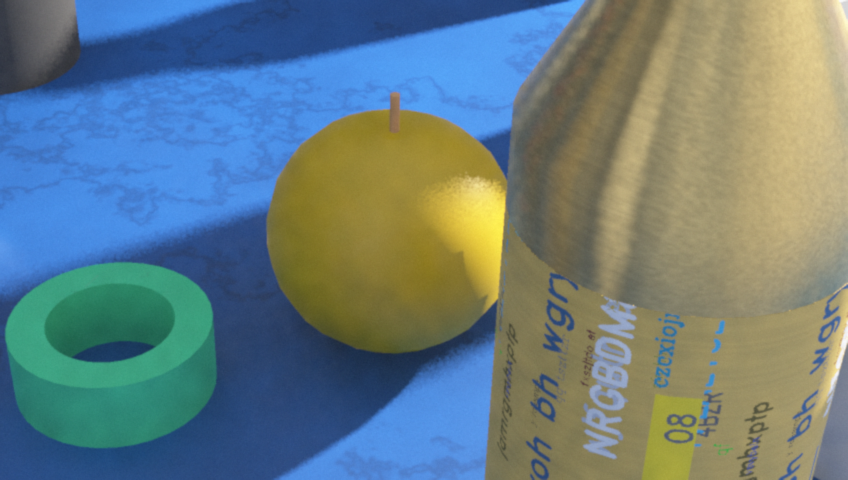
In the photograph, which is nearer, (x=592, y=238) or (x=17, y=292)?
(x=592, y=238)

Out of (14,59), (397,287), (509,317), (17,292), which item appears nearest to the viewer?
(509,317)

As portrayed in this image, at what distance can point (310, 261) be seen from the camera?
13.66 inches

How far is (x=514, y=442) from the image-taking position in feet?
0.860

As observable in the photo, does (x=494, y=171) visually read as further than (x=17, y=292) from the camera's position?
No

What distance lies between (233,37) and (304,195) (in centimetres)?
19.3

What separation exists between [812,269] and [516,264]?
50 millimetres

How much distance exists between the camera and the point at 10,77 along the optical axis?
0.483 metres

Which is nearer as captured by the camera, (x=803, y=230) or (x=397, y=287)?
(x=803, y=230)

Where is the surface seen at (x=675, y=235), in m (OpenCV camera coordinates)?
(0.038, -0.001, 0.217)

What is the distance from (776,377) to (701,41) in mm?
59

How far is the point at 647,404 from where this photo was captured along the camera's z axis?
0.236m

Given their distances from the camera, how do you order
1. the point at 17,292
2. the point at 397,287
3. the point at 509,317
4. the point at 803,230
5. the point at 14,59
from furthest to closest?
the point at 14,59 → the point at 17,292 → the point at 397,287 → the point at 509,317 → the point at 803,230

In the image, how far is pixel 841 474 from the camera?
0.339 m

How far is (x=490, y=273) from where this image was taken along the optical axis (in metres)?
0.354

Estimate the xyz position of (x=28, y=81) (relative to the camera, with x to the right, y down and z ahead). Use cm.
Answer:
(-13.5, -5.4, 48.7)

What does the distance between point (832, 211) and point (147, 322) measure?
20.7 centimetres

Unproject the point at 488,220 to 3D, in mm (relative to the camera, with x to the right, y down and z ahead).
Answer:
(16, -5, 351)

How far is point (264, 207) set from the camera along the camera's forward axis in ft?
1.421

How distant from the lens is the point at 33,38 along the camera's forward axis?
481 mm

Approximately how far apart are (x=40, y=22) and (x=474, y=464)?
0.769 ft

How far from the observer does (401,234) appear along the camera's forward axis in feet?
1.114

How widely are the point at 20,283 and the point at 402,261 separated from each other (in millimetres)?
122
